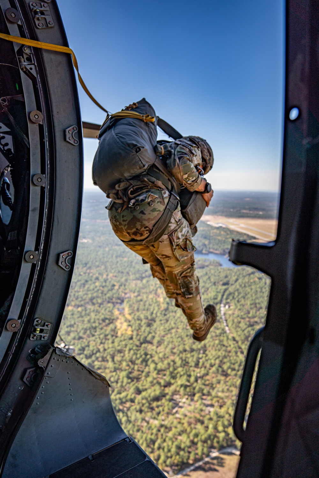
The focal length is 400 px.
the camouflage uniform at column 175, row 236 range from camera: 219 cm
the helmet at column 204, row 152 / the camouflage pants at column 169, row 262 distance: 67 cm
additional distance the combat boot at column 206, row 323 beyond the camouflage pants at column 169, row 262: 43 cm
